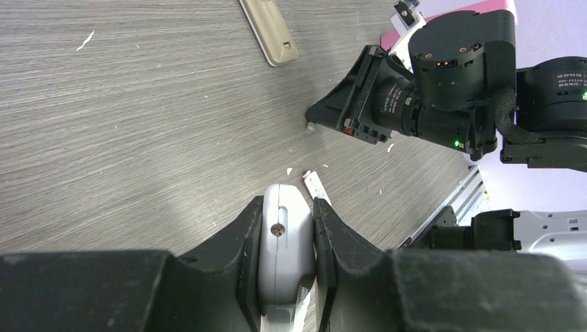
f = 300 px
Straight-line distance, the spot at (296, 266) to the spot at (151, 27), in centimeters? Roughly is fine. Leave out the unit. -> 30
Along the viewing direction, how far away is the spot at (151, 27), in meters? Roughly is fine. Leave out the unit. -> 0.30
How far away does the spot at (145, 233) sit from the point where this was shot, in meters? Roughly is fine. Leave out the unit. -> 0.26
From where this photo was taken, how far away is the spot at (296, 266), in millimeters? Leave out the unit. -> 99
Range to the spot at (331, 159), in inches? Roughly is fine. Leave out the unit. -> 17
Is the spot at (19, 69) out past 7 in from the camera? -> yes
